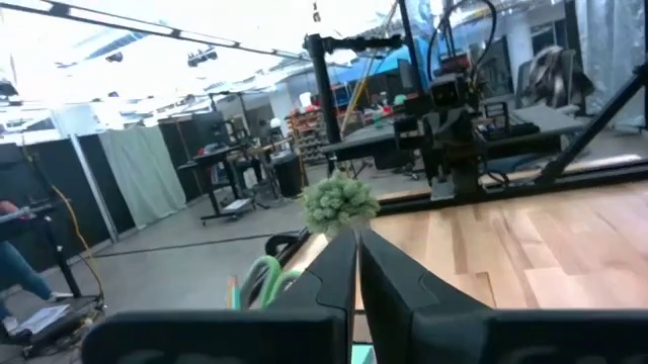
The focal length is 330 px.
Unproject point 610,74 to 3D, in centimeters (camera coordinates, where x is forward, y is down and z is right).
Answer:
(346.0, -118.5, 301.9)

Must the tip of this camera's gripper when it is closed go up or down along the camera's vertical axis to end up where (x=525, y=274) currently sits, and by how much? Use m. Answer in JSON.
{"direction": "down", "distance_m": 0.088}

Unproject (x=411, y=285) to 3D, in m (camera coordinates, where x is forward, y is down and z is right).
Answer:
(0.067, 0.021, 0.017)

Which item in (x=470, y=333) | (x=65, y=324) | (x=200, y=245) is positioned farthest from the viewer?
(x=200, y=245)

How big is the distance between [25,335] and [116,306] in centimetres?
51.0

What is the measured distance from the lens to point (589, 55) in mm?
3664

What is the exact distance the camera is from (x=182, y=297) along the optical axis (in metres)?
2.208

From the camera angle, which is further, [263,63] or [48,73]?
[263,63]

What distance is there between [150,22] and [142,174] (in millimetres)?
1882

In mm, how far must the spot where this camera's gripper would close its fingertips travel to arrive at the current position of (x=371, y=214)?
508

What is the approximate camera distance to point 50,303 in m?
2.410

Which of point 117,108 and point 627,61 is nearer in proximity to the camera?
point 627,61

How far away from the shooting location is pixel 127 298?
7.915 feet

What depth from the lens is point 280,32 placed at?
4.690m

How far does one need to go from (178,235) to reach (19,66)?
8.529 ft

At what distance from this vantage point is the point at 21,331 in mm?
2132

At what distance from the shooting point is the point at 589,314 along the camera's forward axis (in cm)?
3.5

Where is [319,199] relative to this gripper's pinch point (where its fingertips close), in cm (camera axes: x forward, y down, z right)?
(50.6, 0.8, -2.4)

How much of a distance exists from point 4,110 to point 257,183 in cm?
277.8

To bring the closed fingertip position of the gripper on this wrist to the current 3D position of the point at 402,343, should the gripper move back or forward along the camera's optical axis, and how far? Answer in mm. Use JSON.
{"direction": "back", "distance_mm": 46}

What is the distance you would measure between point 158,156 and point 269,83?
74.67 inches

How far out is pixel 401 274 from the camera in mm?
72

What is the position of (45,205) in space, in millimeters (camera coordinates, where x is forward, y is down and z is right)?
(2529, 160, -2199)

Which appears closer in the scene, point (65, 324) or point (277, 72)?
point (65, 324)

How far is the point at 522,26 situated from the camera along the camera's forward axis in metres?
3.692

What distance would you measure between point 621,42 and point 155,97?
18.036 feet

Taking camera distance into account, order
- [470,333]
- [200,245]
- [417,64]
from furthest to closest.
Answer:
[200,245] → [417,64] → [470,333]
